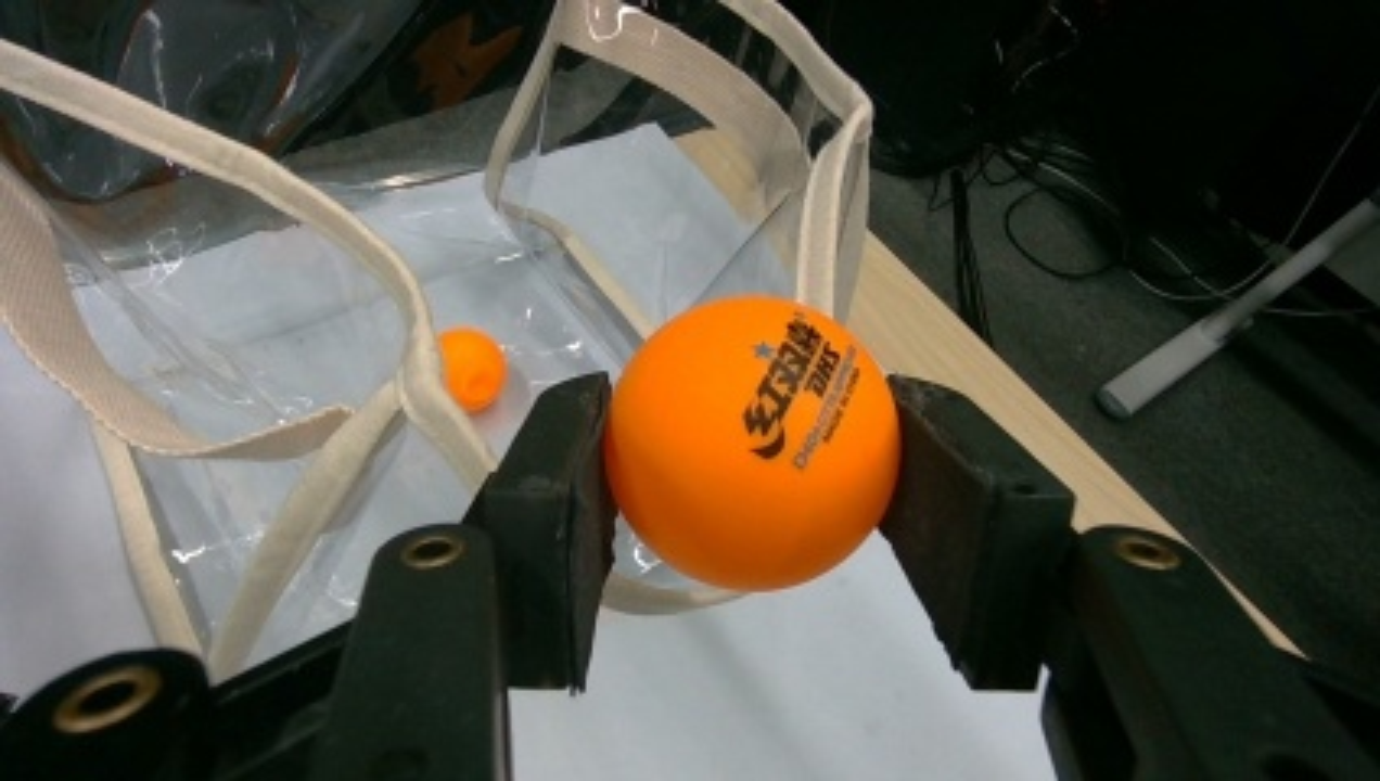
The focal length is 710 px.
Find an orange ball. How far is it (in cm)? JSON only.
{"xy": [473, 353], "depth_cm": 32.7}
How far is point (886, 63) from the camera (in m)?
1.488
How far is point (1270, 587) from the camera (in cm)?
113.2
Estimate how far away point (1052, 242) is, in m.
1.509
